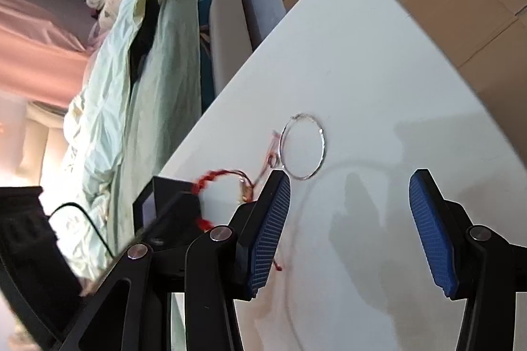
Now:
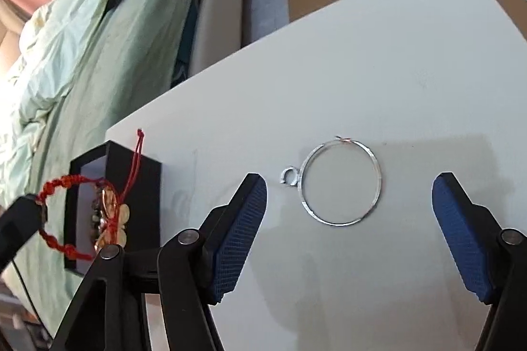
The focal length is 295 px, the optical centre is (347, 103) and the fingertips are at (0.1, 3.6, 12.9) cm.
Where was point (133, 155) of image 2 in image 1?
[174, 183]
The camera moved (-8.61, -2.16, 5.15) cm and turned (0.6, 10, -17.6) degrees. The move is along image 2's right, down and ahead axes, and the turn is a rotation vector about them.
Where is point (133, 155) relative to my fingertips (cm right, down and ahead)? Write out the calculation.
In image 1: (174, 183)
Lens distortion: large, but it has little effect on this depth
With the camera's turn undone = (174, 183) rotated by (-0.6, -10, 17.6) degrees = (76, 125)
Parallax in x = 76 - 133 = -57 px
Pixels from centre = 76 - 347 = -271 px
Depth = (focal length * move right - pixels from centre * move ahead) / parallax = (295 * (-8.61) - (-271) * 5.15) / (-57) = (-2539.95 - (-1395.65)) / (-57) = -1144.3 / (-57) = 20.1 cm
Right of the camera ≈ -18.4 cm
Down from the camera ≈ 4.5 cm
Offset = (right, down, depth) - fingertips = (-18.4, 4.5, 20.1) - (0.1, 3.6, 12.9) = (-18.5, 0.9, 7.2) cm
Is that point where the fingertips would close? no
